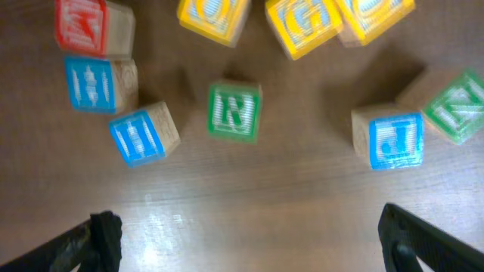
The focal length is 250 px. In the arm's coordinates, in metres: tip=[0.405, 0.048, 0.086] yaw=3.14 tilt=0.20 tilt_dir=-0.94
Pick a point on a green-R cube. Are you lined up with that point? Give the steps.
Green-R cube: at (236, 97)
Going straight down, the gripper lands at: (256, 144)
Offset right in the picture ≈ -0.010 m
Offset up in the picture ≈ 0.039 m
Picture right, in the arm's axes = (cos(yaw), sin(yaw)) = (cos(3.14), sin(3.14)) = (-1.000, 0.002)
Picture up, in the arm's axes = (-sin(yaw), cos(yaw)) = (-0.002, -1.000)
Move = offset right × picture right + offset up × picture up = -0.010 × (-1.000, 0.002) + 0.039 × (-0.002, -1.000) = (0.010, -0.039) m
Goal = tip + move = (0.405, 0.048) + (0.010, -0.039) = (0.415, 0.009) m
Length of the move = √(0.010² + (-0.039)²) = 0.040 m
Lined up (within 0.02 m)? 0.040 ≥ 0.02, so no
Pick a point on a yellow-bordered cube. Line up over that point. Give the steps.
Yellow-bordered cube: at (305, 20)
Going straight down, the gripper lands at: (256, 144)
Offset right in the picture ≈ 0.026 m
Offset up in the picture ≈ 0.081 m
Picture right, in the arm's axes = (cos(yaw), sin(yaw)) = (cos(3.14), sin(3.14)) = (-1.000, 0.002)
Picture up, in the arm's axes = (-sin(yaw), cos(yaw)) = (-0.002, -1.000)
Move = offset right × picture right + offset up × picture up = 0.026 × (-1.000, 0.002) + 0.081 × (-0.002, -1.000) = (-0.026, -0.081) m
Goal = tip + move = (0.405, 0.048) + (-0.026, -0.081) = (0.379, -0.033) m
Length of the move = √((-0.026)² + (-0.081)²) = 0.085 m
Lined up before the move (within 0.02 m)? 0.085 ≥ 0.02, so no
